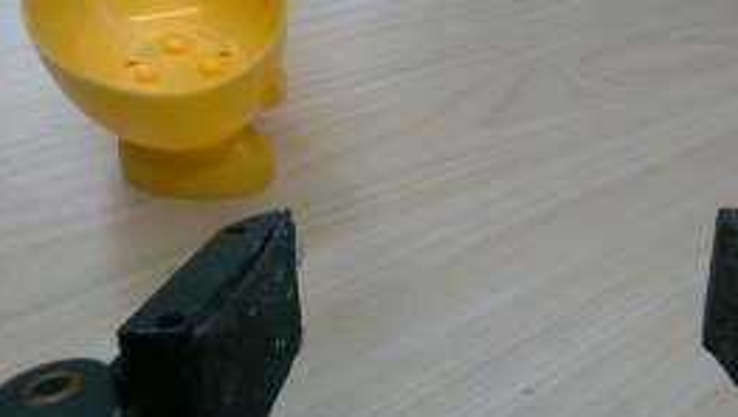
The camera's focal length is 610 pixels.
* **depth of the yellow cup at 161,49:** 23.5cm
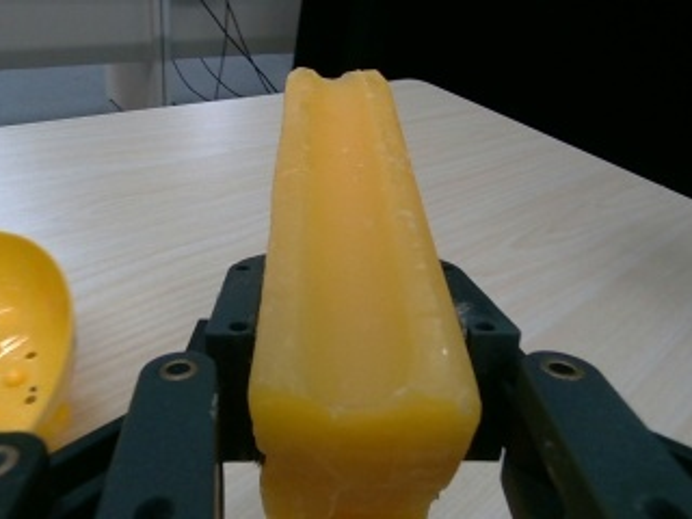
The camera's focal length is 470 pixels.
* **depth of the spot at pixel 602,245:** 41.4cm
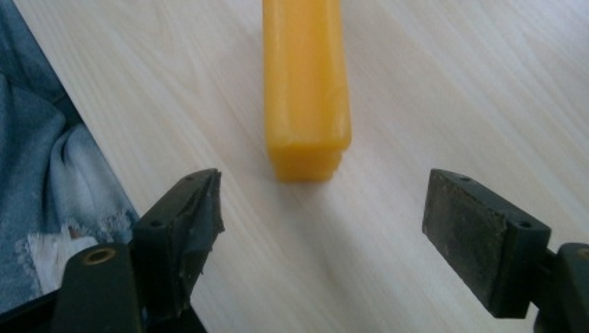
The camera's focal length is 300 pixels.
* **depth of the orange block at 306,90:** 10.7cm
